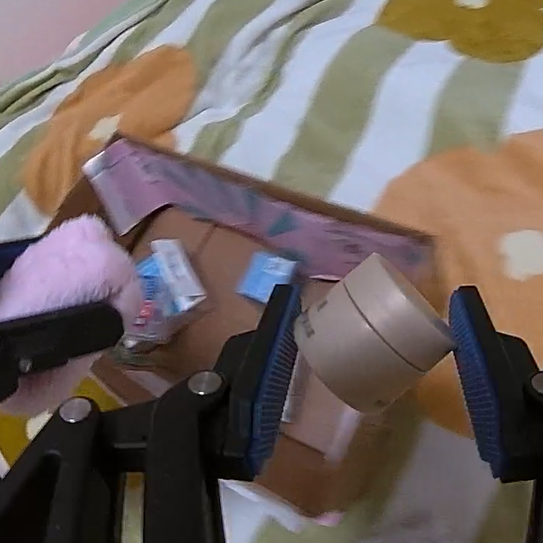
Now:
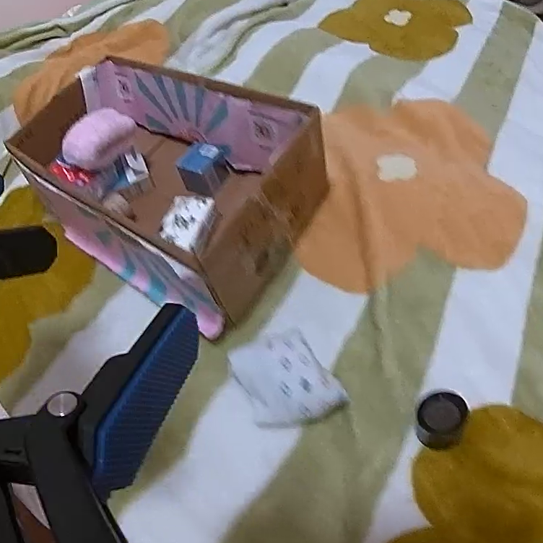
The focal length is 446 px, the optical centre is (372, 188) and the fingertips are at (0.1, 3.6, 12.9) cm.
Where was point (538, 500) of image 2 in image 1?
out of view
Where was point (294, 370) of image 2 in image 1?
out of view
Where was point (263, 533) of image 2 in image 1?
out of view
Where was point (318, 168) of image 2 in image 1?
[432, 287]
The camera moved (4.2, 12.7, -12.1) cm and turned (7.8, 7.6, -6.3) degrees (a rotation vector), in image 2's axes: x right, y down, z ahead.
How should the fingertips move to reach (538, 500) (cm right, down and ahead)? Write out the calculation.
Match in image 1: out of view, so can't triangulate
Estimated depth ≈ 21.1 cm
Right of the camera ≈ 10.3 cm
Down from the camera ≈ 19.3 cm
From the fingertips = (right, down, depth) - fingertips = (10.3, 19.3, 21.1) - (0.1, 3.6, 12.9) = (10.2, 15.7, 8.2) cm
Would closing now pinch that exact spot? no
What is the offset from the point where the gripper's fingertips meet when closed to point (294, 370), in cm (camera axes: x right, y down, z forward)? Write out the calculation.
Match in image 1: out of view, so can't triangulate
Estimated depth ≈ 27.4 cm
Right of the camera ≈ -5.1 cm
Down from the camera ≈ 12.0 cm
From the fingertips = (right, down, depth) - fingertips = (-5.1, 12.0, 27.4) - (0.1, 3.6, 12.9) = (-5.2, 8.4, 14.5) cm
Would closing now pinch that exact spot? no
